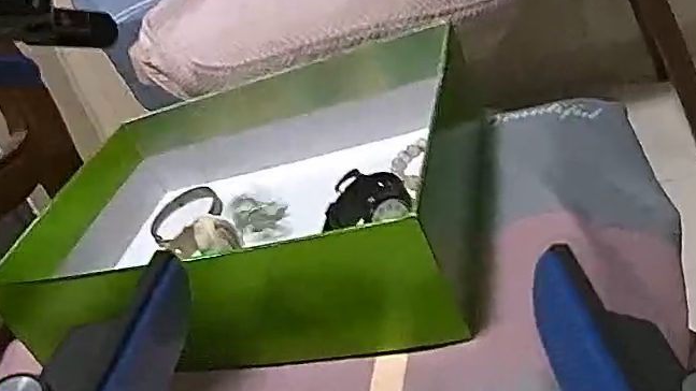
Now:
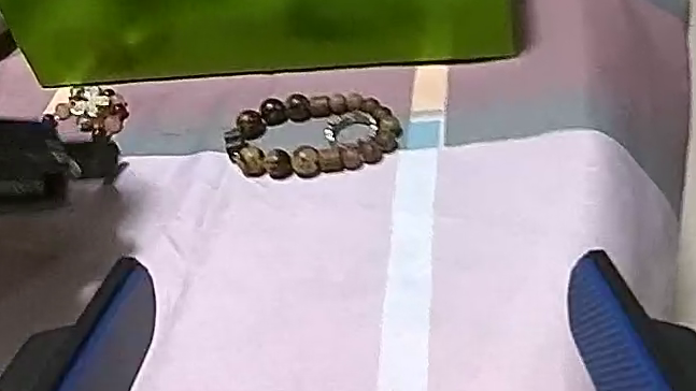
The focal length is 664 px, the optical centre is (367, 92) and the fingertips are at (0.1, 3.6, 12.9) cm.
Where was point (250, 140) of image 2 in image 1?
out of view
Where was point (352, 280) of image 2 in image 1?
out of view
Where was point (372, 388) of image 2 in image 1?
out of view
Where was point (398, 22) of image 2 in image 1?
[361, 310]
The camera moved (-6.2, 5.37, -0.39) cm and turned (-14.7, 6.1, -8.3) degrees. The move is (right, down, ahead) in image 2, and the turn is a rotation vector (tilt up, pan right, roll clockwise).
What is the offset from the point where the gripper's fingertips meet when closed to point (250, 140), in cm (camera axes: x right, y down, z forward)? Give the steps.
Same point in image 1: out of view, so can't triangulate
Depth: about 28.9 cm
Right of the camera = (x - centre x) * depth / focal length = (250 - 367) * 28.9 / 664 = -5.1 cm
Down from the camera = (y - centre y) * depth / focal length = (140 - 92) * 28.9 / 664 = 2.1 cm
From the fingertips = (right, down, depth) - fingertips = (-5.1, 2.1, 28.9) - (0.1, 3.6, 12.9) = (-5.2, -1.5, 16.0) cm
Is that point where the fingertips would close? no
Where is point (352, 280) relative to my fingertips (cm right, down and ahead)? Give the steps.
Same point in image 1: out of view, so can't triangulate
Depth: about 22.1 cm
Right of the camera: about -0.5 cm
Down from the camera: about 6.5 cm
From the fingertips = (right, down, depth) - fingertips = (-0.5, 6.5, 22.1) - (0.1, 3.6, 12.9) = (-0.6, 2.9, 9.2) cm
Is that point where the fingertips would close? no
